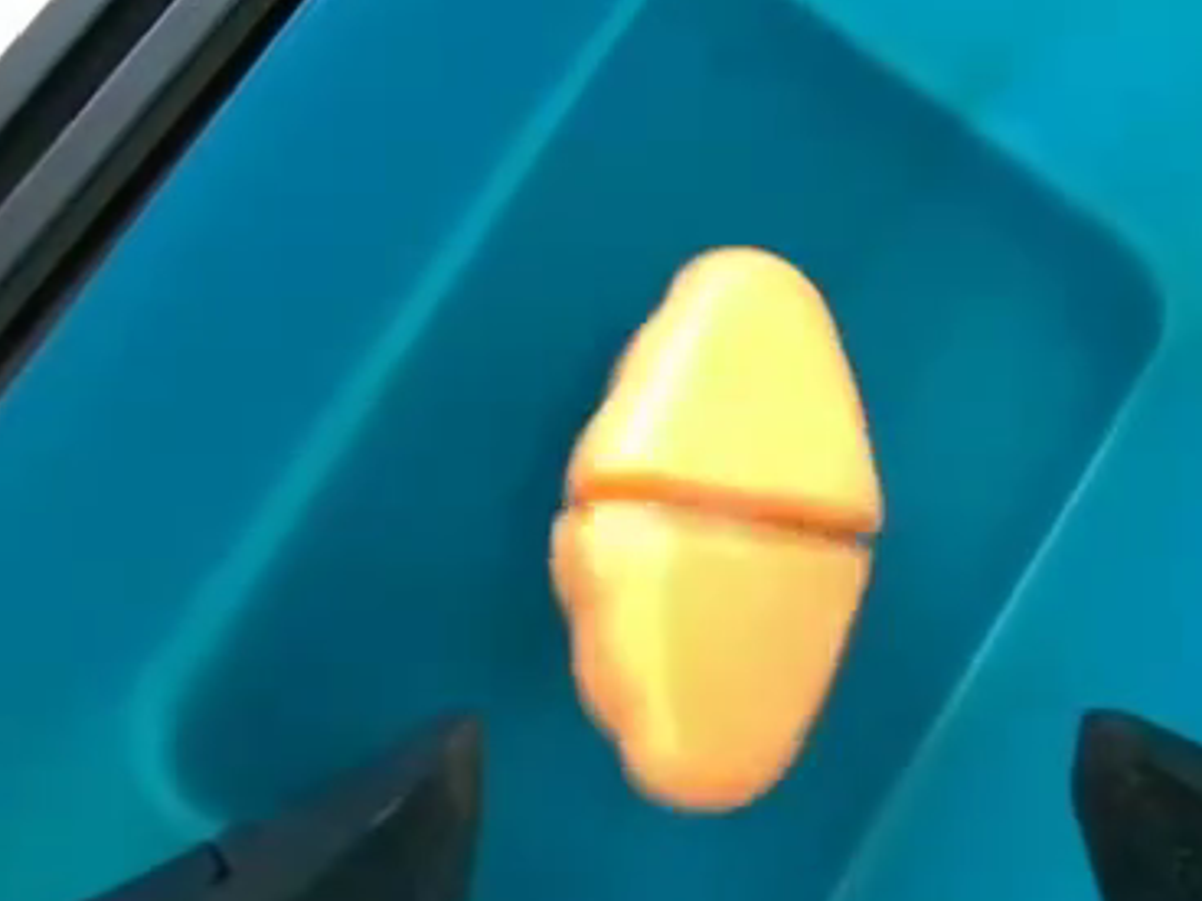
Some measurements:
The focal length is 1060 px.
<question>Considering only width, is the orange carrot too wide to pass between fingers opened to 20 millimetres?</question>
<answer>yes</answer>
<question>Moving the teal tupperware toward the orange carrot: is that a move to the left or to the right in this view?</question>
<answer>right</answer>
